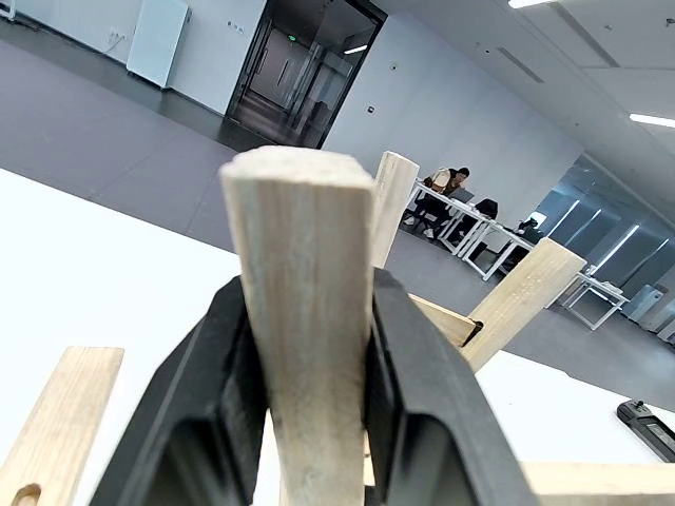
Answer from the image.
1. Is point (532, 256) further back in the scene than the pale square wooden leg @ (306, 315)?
Yes
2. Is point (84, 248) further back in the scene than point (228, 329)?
Yes
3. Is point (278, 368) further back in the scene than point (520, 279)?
No
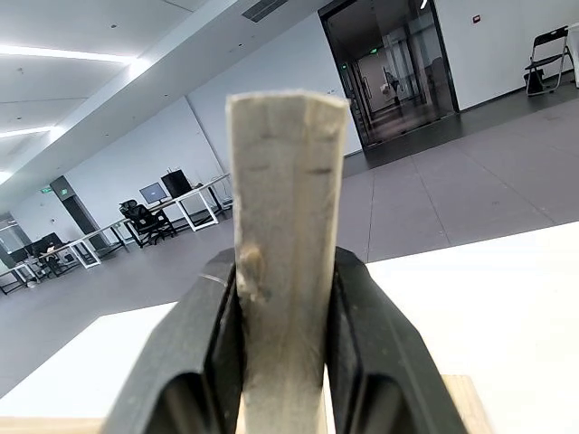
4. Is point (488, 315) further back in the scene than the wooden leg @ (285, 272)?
Yes
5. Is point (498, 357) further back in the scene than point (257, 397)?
Yes
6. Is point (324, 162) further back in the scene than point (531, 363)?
No
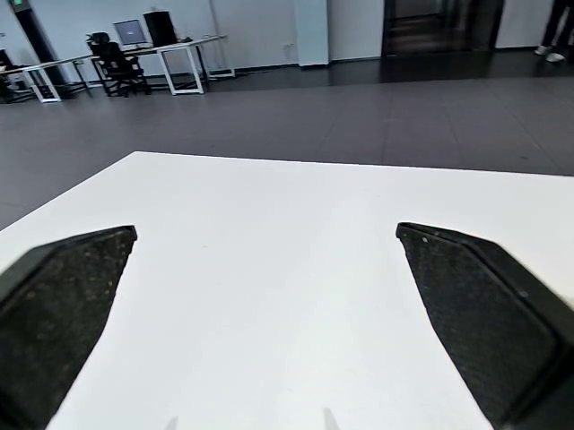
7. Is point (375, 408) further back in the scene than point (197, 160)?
No
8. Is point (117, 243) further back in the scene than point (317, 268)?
No
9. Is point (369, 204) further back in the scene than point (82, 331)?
Yes
